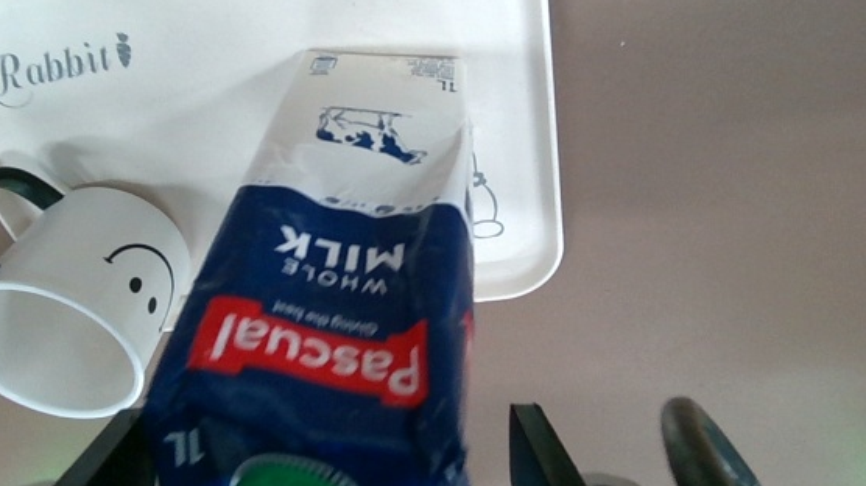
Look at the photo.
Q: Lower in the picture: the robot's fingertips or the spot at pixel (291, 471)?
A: the spot at pixel (291, 471)
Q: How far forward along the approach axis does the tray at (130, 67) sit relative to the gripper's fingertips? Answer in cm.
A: 13.9 centimeters
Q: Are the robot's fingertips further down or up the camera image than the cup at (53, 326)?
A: down
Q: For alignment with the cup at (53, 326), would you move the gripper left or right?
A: left
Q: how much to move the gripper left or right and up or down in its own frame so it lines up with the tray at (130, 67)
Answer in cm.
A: left 10.4 centimeters, up 10.6 centimeters
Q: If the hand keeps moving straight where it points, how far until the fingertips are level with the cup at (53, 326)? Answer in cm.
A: 15.0 centimeters
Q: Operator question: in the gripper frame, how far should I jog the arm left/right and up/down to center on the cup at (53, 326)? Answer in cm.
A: left 15.4 centimeters, down 2.6 centimeters
